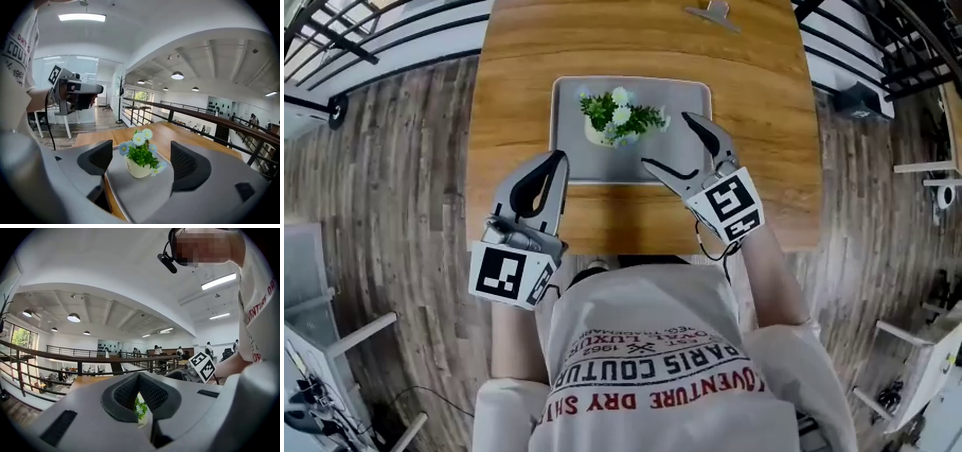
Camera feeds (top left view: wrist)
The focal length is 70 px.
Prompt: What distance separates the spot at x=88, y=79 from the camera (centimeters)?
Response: about 180.5 centimeters

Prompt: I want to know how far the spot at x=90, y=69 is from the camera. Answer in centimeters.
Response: about 177.0 centimeters

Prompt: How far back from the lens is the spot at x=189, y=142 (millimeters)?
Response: about 432 millimeters

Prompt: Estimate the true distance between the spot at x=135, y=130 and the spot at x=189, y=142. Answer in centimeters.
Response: about 47.0 centimeters

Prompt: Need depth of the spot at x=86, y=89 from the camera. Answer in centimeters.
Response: about 13.9 centimeters

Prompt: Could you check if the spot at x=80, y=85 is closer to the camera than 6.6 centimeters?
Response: no

